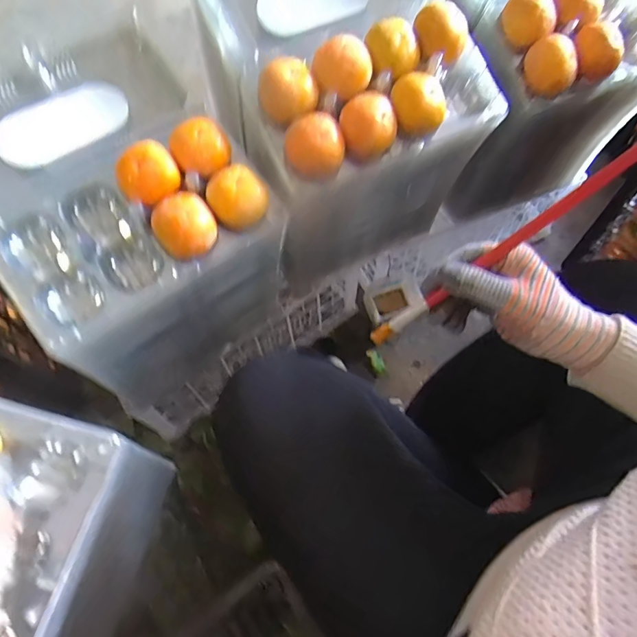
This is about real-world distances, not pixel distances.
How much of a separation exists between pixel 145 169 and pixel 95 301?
0.441ft

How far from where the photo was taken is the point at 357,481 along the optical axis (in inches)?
17.71

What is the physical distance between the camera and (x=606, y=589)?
0.212m

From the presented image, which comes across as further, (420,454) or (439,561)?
(420,454)

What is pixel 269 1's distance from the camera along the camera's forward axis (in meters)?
0.531

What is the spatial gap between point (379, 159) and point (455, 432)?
415 millimetres

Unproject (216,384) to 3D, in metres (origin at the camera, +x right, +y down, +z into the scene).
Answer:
(-0.174, 0.112, 0.737)

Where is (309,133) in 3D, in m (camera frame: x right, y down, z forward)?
(-0.008, -0.178, 0.414)

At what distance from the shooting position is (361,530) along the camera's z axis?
1.444 ft

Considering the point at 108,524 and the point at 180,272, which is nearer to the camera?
the point at 180,272

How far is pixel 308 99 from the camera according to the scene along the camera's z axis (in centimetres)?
43.3

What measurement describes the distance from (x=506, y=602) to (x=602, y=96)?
0.596 m

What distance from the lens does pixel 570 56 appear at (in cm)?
51.1

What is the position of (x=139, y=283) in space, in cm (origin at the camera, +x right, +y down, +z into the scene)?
(-18.0, -3.5, 43.1)

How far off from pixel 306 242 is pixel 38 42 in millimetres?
1535

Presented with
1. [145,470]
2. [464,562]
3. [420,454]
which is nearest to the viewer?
[464,562]

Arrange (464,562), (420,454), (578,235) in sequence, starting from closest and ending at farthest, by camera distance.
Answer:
(464,562), (420,454), (578,235)

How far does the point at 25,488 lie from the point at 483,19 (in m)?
0.734

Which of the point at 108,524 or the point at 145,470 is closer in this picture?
the point at 108,524

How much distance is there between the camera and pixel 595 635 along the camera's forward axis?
0.195m

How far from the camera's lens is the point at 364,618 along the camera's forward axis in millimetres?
413

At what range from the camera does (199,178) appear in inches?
16.47

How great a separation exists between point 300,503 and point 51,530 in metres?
0.222
